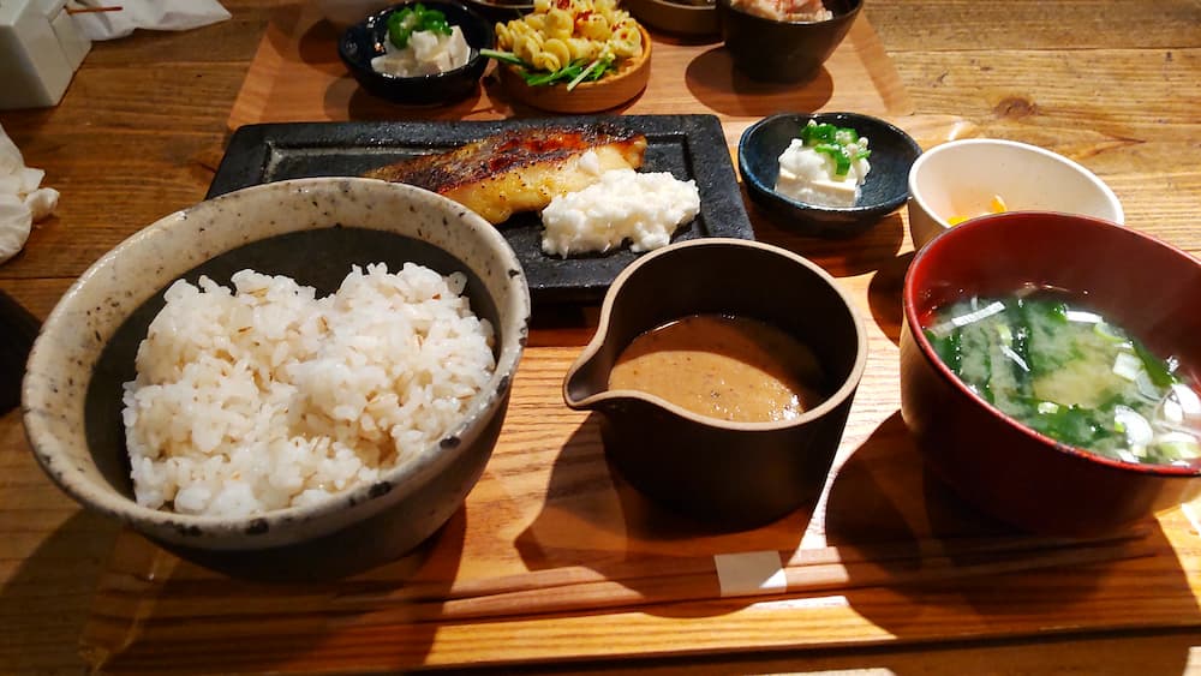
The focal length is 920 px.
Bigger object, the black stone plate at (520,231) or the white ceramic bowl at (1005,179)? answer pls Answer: the black stone plate
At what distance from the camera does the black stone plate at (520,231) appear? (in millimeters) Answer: about 401 millimeters
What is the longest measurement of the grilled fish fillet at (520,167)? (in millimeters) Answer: about 125 millimeters
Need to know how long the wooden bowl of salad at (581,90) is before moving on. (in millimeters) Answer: about 77 millimeters
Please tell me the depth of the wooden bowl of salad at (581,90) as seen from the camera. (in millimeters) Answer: about 493 millimeters
